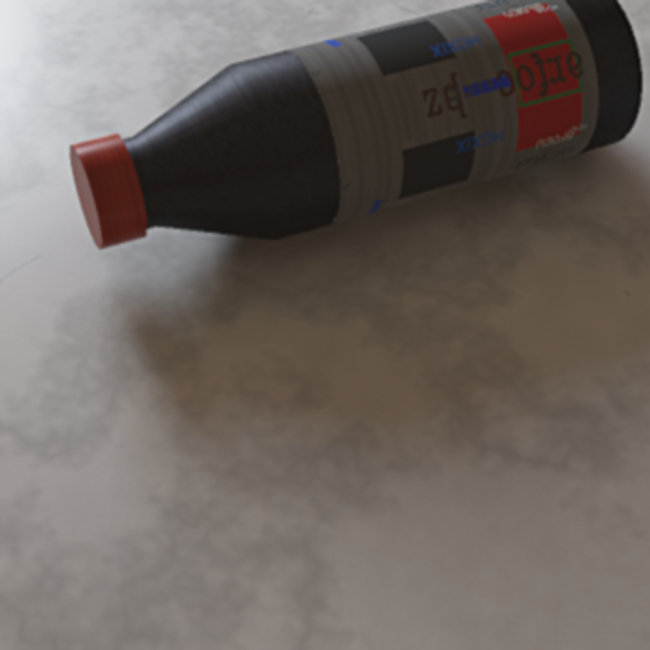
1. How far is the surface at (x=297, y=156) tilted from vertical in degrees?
33°
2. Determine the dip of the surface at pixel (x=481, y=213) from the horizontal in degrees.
0°
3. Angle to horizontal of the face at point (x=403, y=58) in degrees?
14°
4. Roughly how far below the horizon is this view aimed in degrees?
48°
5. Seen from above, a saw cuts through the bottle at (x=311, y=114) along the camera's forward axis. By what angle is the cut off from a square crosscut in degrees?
23°
